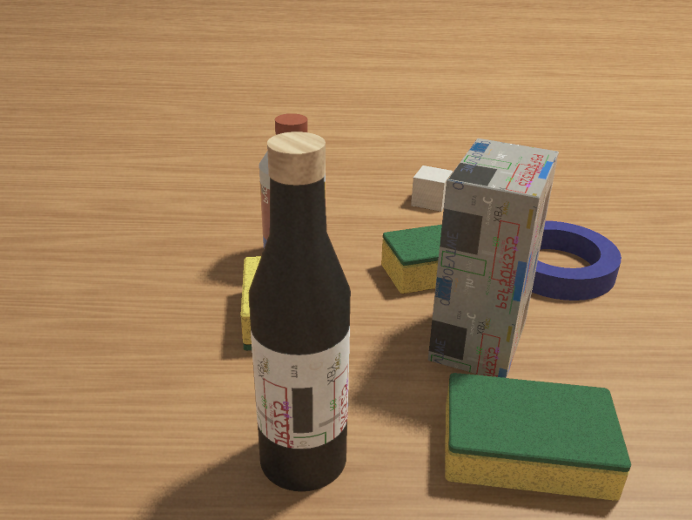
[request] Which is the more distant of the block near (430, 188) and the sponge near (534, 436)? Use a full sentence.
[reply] Comparing the block near (430, 188) with the sponge near (534, 436), the object at greater depth is the block.
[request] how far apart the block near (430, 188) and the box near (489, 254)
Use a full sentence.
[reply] The Euclidean distance from the block near (430, 188) to the box near (489, 254) measures 30.1 cm.
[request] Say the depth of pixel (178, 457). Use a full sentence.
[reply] Measured from the camera, pixel (178, 457) is 46.7 cm away.
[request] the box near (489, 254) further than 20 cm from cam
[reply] Yes.
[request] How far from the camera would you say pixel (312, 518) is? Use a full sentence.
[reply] The distance between the lens and pixel (312, 518) is 42.6 cm.
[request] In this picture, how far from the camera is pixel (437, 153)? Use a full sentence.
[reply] Measured from the camera, pixel (437, 153) is 93.7 cm away.
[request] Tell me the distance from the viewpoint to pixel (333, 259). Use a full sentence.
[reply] Along the camera's viewing axis, pixel (333, 259) is 37.9 cm out.
